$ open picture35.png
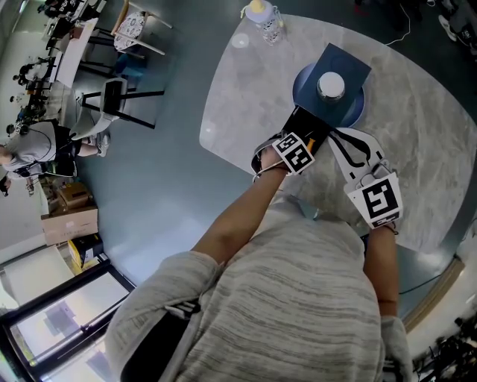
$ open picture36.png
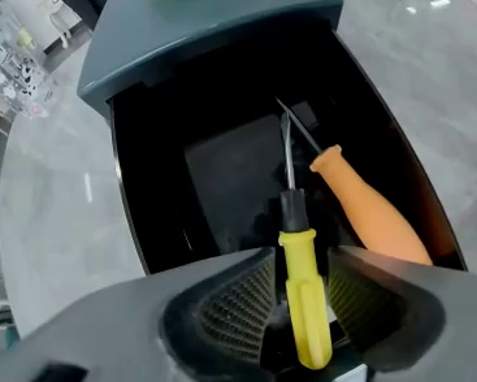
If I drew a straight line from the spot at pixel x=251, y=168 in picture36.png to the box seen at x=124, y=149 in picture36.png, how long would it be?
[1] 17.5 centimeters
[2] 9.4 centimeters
[2]

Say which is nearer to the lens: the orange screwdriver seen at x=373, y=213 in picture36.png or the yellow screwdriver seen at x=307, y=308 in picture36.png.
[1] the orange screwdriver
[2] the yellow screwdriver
[1]

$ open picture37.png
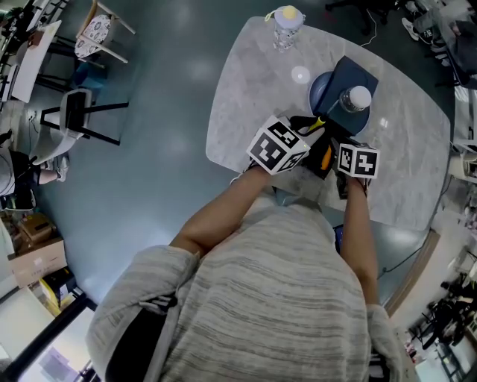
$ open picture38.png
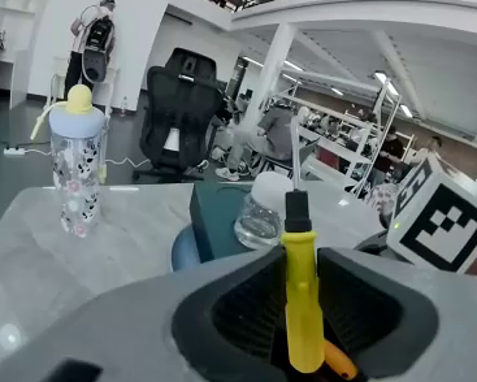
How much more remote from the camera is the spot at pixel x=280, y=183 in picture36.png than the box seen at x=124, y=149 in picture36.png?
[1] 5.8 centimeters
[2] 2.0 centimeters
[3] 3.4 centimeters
[1]

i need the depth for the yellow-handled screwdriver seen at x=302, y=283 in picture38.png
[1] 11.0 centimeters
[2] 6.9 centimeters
[1]

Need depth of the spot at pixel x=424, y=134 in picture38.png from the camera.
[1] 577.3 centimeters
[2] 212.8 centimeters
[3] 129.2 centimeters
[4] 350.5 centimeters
[4]

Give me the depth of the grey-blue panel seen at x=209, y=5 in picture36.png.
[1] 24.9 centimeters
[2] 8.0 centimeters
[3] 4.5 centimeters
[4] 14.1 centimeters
[2]

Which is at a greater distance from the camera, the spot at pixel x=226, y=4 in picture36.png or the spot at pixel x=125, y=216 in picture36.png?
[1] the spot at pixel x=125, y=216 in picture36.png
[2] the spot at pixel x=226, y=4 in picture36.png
[1]

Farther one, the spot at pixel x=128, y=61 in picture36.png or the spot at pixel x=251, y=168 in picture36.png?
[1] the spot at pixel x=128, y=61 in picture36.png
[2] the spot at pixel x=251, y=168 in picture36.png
[2]

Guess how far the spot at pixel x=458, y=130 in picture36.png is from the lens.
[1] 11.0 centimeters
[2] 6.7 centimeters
[1]

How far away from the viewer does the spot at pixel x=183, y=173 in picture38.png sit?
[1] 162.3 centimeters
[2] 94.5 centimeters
[1]

